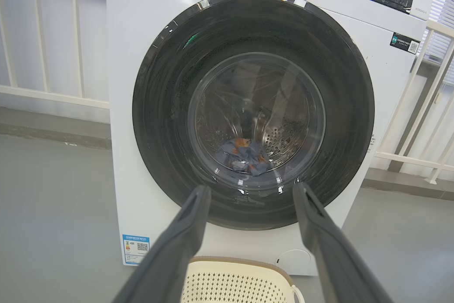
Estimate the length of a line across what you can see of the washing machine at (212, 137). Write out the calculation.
True span ≈ 56.5 cm
Edge pixels: (112, 137), (380, 137)
Span in the image = 380 − 112 = 268 px
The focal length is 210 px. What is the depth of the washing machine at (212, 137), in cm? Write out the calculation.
Distance = focal length × true span / span in the image = 210 × 56.5 / 268 = 44.3 cm
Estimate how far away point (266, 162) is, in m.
0.526
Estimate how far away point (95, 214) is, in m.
0.680
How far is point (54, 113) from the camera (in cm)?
102.3
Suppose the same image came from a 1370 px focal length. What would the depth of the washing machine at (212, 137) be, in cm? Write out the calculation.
Distance = focal length × true span / span in the image = 1370 × 56.5 / 268 = 288.8 cm
